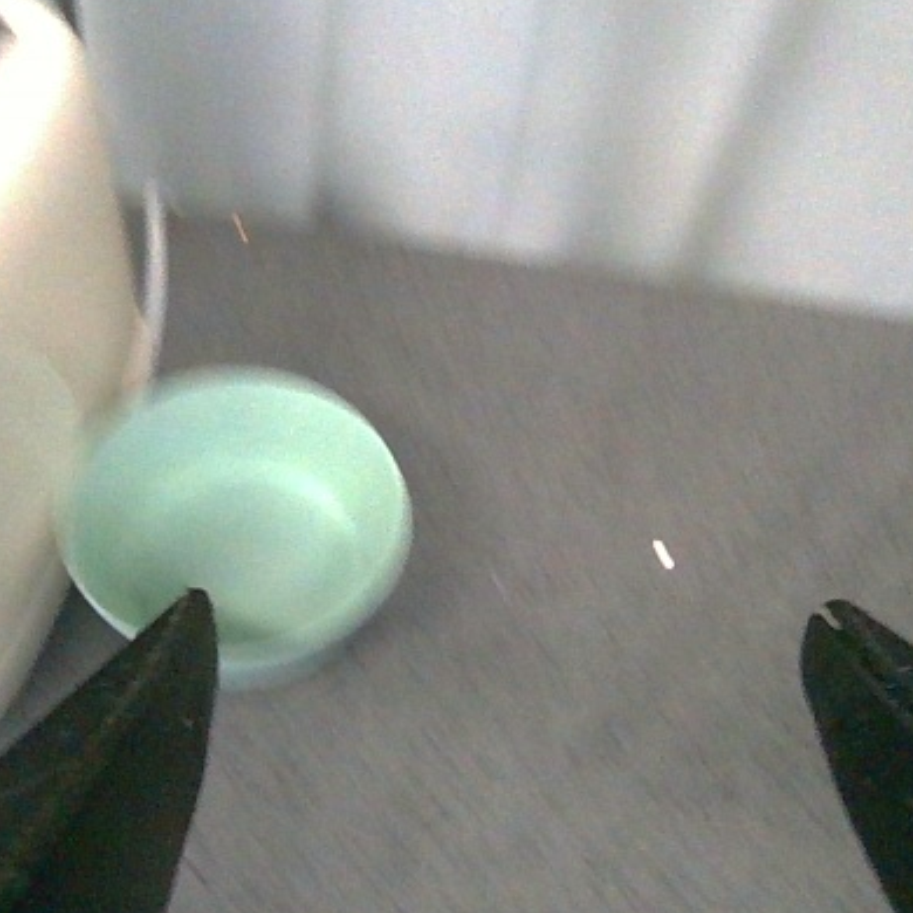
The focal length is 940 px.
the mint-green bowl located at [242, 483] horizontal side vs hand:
Left.
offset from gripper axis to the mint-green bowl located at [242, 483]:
Left 0.081 m and down 0.139 m.
